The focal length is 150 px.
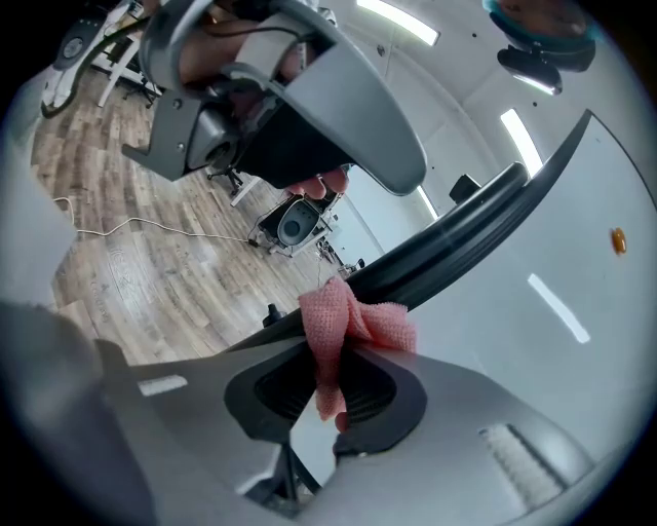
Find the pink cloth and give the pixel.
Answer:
(344, 320)

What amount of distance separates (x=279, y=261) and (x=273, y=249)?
6.89 inches

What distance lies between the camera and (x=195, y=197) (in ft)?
3.649

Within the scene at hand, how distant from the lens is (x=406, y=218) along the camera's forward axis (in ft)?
13.907

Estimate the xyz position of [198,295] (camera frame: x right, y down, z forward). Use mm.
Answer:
(-825, 215, 781)

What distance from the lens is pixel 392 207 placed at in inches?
166.19

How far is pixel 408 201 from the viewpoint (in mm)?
4077

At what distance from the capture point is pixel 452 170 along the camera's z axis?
2.281 metres

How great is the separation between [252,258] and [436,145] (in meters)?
3.649

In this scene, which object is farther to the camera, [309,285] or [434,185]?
[434,185]

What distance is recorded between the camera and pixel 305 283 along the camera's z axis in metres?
2.146

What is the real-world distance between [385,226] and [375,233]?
0.376 metres

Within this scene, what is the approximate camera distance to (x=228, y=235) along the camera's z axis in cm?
129.9

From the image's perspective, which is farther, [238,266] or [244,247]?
[244,247]

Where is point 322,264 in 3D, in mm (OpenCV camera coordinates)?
(-175, 80, 3375)

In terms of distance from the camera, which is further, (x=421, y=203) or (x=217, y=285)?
(x=421, y=203)

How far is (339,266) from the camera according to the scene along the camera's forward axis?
4.655 meters

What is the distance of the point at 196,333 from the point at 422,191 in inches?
158.42
